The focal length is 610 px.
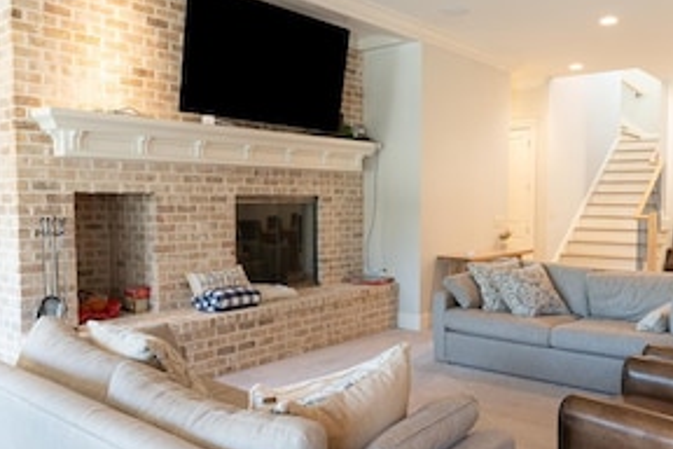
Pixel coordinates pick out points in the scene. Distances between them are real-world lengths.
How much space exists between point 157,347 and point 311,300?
2.82 metres

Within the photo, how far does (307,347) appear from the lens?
5066 millimetres

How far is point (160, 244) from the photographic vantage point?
4605 millimetres

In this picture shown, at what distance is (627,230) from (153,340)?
6.89m

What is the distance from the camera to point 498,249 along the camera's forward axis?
272 inches

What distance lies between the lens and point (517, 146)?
823 cm

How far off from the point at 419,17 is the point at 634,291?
2.93m

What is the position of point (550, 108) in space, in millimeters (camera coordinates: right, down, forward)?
(2909, -1556, 8009)

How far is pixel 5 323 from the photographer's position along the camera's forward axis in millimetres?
4160

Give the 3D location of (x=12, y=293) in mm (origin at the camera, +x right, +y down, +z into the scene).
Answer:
(-1984, 432, 4057)

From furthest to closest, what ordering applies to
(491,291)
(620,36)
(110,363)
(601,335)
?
(620,36) > (491,291) > (601,335) > (110,363)

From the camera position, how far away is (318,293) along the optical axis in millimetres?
5334

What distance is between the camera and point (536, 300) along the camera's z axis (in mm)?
4385

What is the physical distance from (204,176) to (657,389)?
349 centimetres

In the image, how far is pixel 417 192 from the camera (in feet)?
19.0

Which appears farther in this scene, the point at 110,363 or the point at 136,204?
the point at 136,204

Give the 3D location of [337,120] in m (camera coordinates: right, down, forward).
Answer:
(0.04, -0.94, 5.61)

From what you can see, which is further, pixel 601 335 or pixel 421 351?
pixel 421 351

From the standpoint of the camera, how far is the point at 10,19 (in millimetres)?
3938

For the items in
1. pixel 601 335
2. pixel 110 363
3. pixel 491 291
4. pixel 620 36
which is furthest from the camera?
pixel 620 36

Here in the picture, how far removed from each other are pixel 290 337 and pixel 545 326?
1.99m

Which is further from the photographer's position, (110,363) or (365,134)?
(365,134)

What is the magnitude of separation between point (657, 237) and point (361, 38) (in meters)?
4.57
